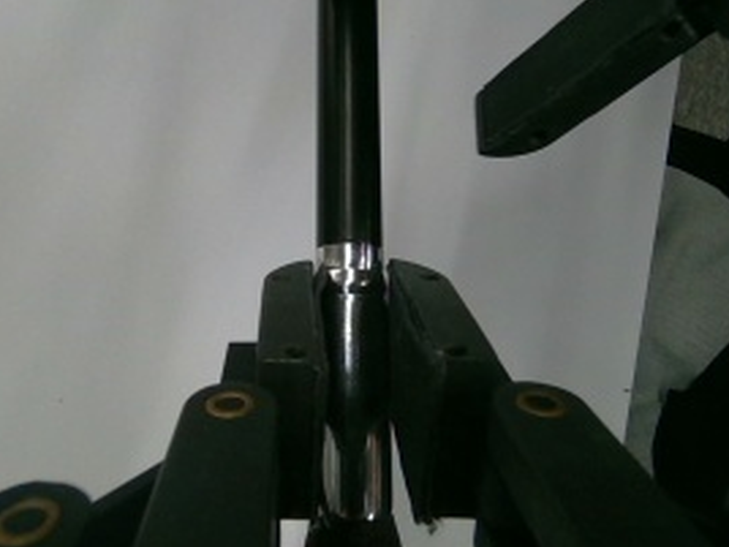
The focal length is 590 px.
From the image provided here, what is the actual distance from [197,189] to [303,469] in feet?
0.51

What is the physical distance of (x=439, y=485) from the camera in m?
0.08

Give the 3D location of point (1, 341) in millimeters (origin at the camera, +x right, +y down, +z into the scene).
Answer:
(-123, 23, 185)

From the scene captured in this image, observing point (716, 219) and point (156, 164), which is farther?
point (716, 219)

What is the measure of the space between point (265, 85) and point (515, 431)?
19.0 centimetres

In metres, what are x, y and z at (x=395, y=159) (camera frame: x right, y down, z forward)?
(0.011, -0.043, 0.226)

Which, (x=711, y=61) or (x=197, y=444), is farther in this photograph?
(x=711, y=61)

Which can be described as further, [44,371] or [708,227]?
[708,227]

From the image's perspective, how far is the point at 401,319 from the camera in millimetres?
85

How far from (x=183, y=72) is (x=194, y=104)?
0.049ft

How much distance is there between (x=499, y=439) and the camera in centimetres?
6.9

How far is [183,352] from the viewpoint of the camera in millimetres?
194

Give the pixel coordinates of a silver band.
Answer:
[352,259]

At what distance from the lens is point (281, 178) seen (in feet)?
0.71

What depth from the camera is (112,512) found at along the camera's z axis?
0.195ft

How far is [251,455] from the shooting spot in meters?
0.06

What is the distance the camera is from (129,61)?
21.9cm

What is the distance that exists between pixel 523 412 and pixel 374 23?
0.209 ft
